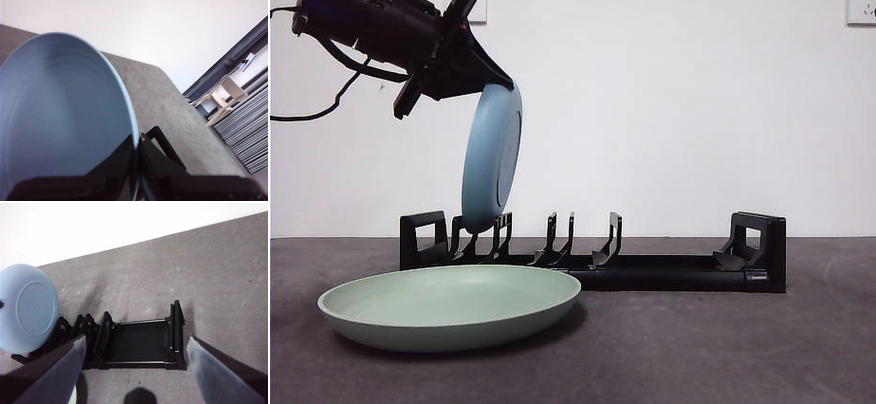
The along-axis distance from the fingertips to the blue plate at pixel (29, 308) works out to 23.1 centimetres.
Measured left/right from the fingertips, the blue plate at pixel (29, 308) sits 21.3 centimetres left.
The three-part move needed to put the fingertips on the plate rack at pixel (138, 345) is 0.3 centimetres right, 17.9 centimetres down and 25.6 centimetres forward.
